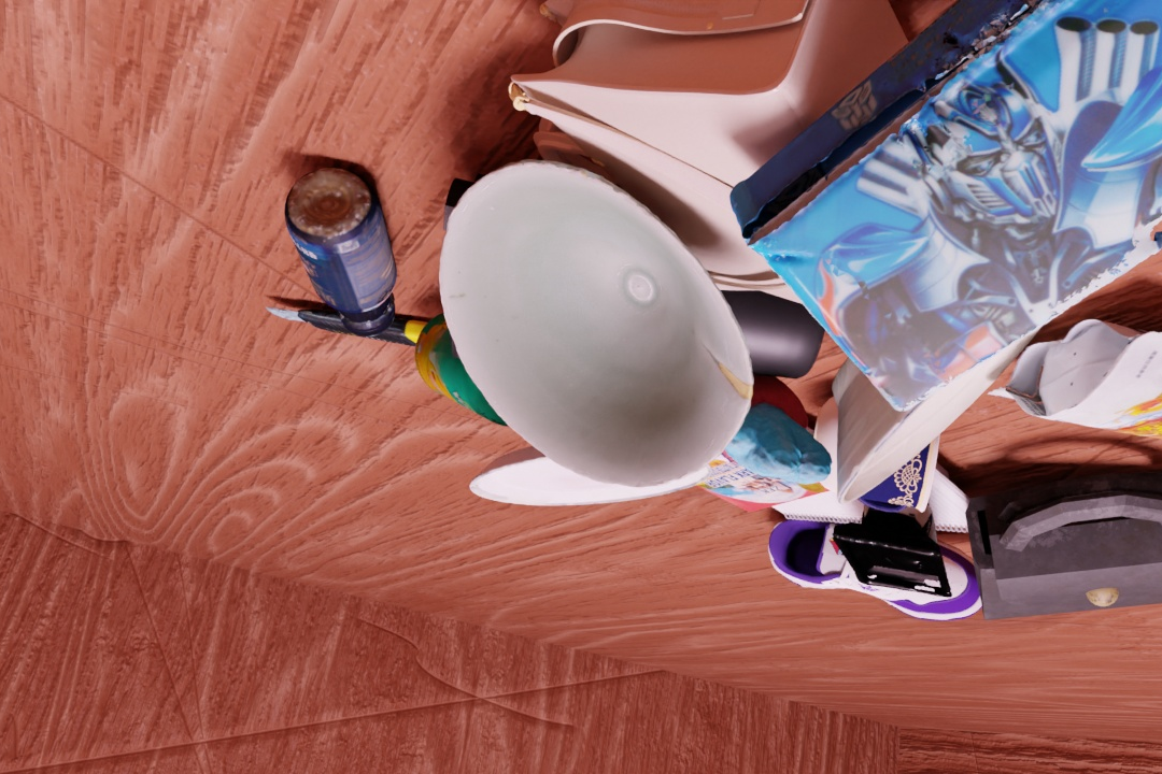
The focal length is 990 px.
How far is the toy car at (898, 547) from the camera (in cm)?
89.8
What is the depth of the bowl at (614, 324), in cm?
49.2
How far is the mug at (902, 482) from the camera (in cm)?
77.0
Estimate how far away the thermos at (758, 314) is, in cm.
58.0
